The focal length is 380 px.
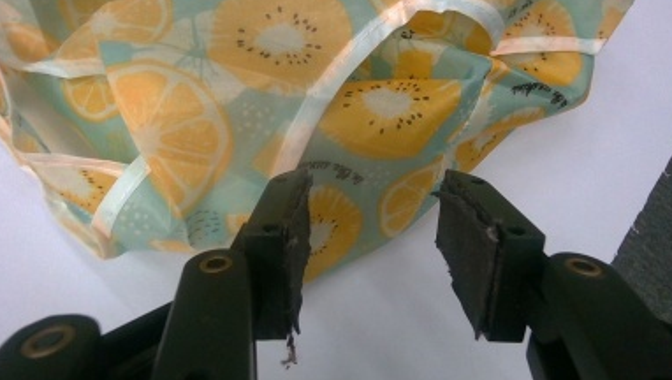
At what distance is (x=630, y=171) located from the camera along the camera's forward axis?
217 mm

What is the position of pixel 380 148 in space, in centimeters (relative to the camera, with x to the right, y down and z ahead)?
(1.6, -1.4, 13.2)

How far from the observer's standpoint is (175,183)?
0.12m

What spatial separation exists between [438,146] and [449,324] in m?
0.09

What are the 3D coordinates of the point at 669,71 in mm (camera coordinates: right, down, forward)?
(213, -76, 241)

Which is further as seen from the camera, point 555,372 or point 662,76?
point 662,76

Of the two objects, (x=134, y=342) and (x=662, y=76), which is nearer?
(x=134, y=342)

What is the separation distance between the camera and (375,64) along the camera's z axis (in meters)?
0.15

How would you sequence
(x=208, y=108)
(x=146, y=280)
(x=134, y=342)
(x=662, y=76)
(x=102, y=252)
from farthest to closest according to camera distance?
1. (x=662, y=76)
2. (x=146, y=280)
3. (x=102, y=252)
4. (x=208, y=108)
5. (x=134, y=342)

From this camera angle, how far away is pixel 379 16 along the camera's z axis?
0.13 metres

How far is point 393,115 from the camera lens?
0.417 ft

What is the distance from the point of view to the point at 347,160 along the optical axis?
13.7 cm

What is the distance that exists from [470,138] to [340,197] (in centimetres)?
5.6

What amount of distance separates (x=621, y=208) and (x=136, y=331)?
0.793 ft

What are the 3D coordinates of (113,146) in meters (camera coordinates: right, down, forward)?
(-0.084, -0.016, 0.144)

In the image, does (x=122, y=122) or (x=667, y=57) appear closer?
(x=122, y=122)

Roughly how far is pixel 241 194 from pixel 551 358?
0.332ft

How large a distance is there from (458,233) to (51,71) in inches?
6.13

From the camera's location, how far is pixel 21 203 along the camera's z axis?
6.50 inches

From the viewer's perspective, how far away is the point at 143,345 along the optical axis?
0.07 meters

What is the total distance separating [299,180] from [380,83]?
5.8 centimetres

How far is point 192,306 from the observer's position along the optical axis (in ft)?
0.20

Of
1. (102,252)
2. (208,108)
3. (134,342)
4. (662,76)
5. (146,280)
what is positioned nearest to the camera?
(134,342)
